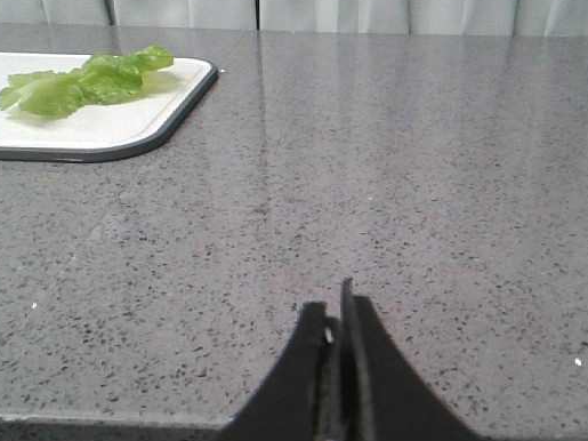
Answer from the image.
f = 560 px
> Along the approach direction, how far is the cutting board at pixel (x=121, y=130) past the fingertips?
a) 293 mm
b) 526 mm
a
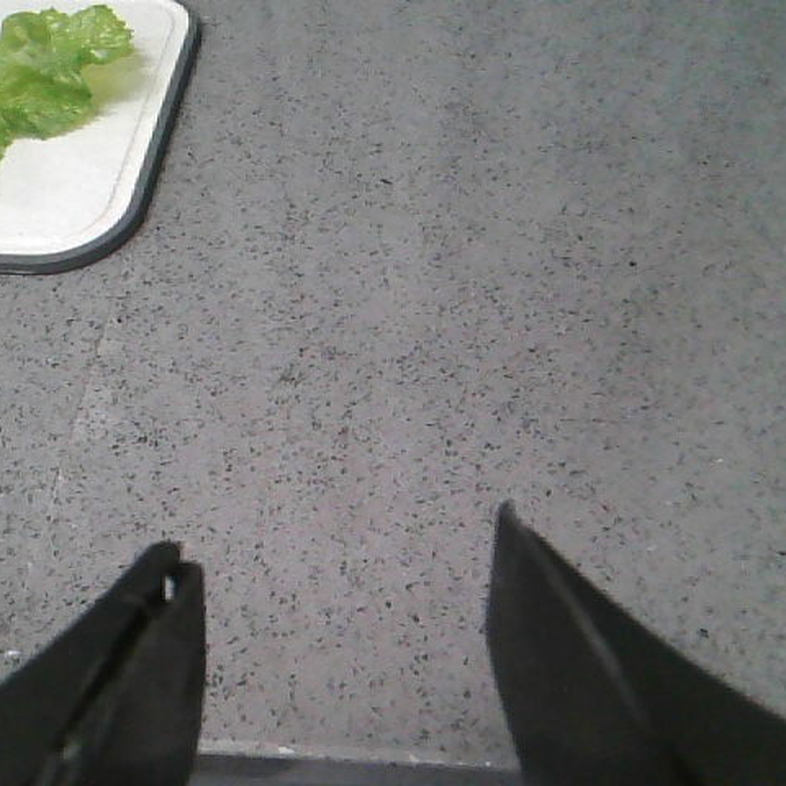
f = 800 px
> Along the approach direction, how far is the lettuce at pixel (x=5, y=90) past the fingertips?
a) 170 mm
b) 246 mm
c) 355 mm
c
